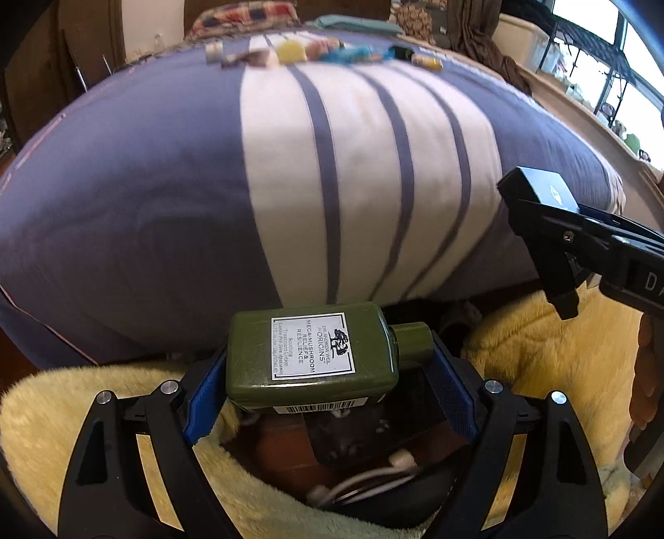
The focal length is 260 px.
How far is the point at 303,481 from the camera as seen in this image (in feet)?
1.167

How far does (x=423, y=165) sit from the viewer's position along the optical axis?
155 millimetres

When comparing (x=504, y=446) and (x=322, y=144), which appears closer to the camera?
(x=504, y=446)

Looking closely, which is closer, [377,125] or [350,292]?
[377,125]

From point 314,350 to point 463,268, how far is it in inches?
9.75

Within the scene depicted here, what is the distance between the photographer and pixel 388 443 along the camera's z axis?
399 mm

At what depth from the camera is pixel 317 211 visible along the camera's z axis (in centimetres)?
15.4

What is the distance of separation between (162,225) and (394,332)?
144 millimetres

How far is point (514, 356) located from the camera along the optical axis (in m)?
0.318

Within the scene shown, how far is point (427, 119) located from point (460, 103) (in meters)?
0.058

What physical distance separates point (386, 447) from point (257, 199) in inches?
19.05

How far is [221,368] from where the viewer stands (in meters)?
0.089

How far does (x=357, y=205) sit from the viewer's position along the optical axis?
158mm

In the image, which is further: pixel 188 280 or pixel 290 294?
pixel 290 294

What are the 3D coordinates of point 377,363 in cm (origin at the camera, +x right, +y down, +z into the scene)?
(1.6, 3.4, 8.5)

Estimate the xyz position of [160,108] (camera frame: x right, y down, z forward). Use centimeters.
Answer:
(-13.5, -12.4, 13.6)

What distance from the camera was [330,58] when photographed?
21.0 centimetres

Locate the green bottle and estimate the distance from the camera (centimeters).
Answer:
[311,352], 8.7 centimeters
